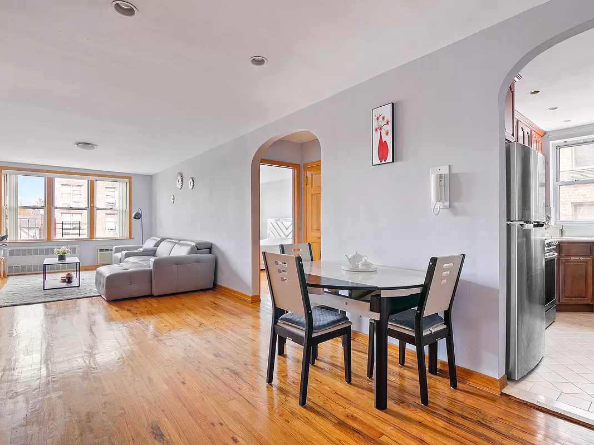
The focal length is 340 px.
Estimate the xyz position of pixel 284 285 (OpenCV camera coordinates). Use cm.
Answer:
(-8, 40, 220)

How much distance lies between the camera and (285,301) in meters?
2.23

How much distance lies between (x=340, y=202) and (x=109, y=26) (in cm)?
228

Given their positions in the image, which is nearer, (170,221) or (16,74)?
(16,74)

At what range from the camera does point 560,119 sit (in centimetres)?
411

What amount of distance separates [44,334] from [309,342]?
9.45 feet

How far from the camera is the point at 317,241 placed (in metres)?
5.34

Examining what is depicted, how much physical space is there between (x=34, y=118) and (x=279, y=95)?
3.08m

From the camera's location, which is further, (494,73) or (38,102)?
(38,102)

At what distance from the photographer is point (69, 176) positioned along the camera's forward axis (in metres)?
7.79

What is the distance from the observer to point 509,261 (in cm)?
229

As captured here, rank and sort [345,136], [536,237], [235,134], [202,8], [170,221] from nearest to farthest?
[202,8] → [536,237] → [345,136] → [235,134] → [170,221]

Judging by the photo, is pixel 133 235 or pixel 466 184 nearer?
pixel 466 184

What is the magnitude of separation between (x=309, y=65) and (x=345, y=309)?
6.42 ft

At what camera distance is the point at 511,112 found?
8.39 ft

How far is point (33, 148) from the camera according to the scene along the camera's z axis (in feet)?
19.1

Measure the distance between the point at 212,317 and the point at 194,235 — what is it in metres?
2.85

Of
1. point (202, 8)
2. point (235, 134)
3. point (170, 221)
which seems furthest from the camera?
point (170, 221)

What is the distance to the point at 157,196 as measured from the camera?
27.8ft

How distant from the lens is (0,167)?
23.0ft

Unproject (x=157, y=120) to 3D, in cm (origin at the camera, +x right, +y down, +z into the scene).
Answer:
(-176, -129, 432)

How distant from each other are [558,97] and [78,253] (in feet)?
29.8

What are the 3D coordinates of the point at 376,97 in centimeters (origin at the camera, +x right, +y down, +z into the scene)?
(70, -110, 299)
